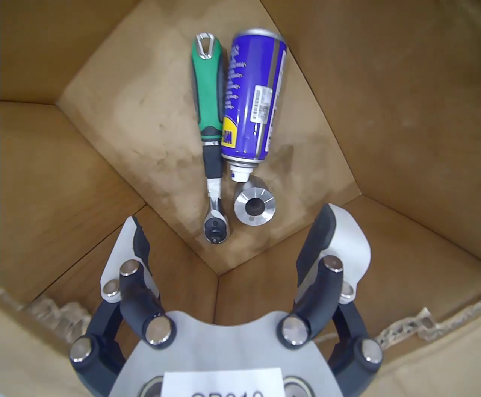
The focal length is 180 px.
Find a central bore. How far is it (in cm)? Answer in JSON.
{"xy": [255, 205], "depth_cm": 18.6}
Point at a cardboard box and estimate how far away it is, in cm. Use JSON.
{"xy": [394, 112], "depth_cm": 10.4}
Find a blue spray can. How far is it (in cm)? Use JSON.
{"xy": [252, 98], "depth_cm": 14.8}
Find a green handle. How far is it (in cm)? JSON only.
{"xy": [211, 123], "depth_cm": 17.1}
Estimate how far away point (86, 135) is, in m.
0.196
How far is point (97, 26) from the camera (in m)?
0.148
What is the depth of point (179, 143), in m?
0.201
